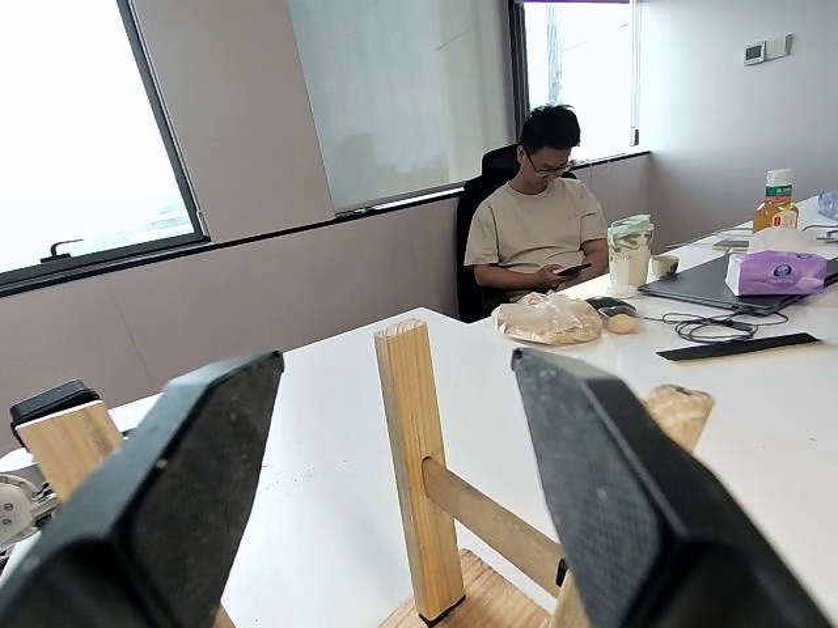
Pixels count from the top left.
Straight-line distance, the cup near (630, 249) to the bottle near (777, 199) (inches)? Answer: The distance is about 10.2 inches.
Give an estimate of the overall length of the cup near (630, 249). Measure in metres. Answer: close to 0.146 metres
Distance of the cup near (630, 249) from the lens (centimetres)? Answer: Approximately 83.6 centimetres.
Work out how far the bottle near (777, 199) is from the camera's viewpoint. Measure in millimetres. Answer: The bottle near (777, 199) sits about 747 millimetres away.
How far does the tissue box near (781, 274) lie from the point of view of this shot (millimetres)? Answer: 664 millimetres, roughly.
